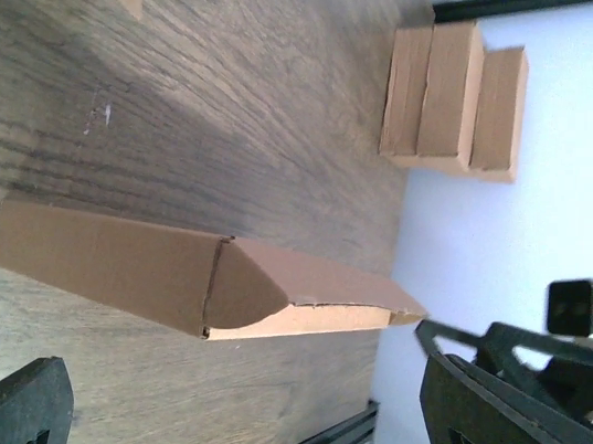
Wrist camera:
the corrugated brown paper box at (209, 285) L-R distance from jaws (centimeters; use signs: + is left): 1
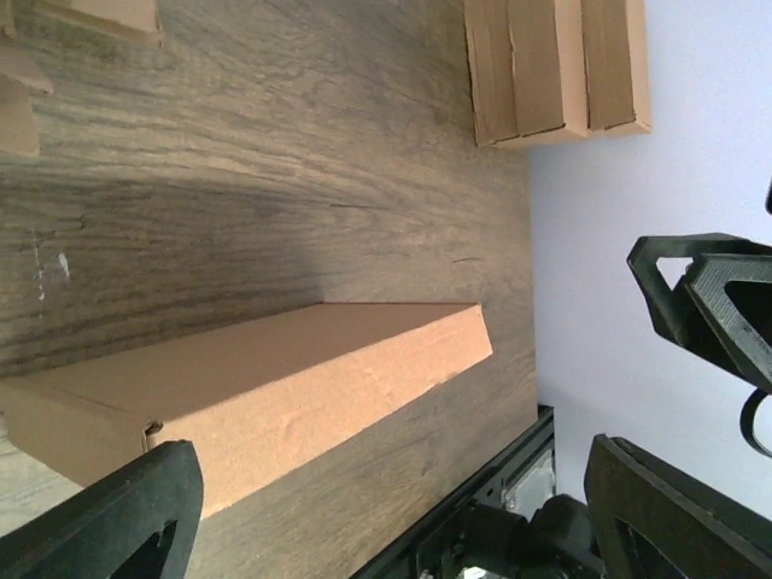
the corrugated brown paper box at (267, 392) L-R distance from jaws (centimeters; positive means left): 4
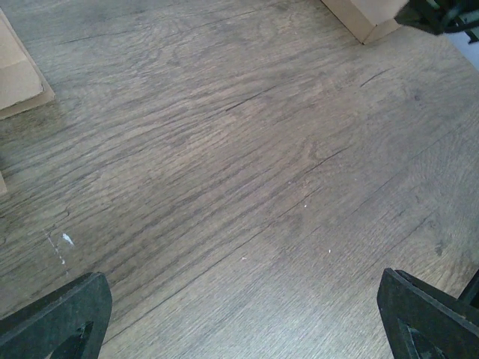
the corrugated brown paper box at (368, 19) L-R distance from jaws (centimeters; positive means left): -17
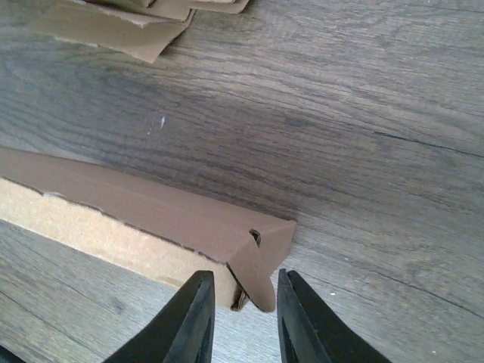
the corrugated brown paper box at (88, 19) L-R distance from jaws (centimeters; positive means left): 16
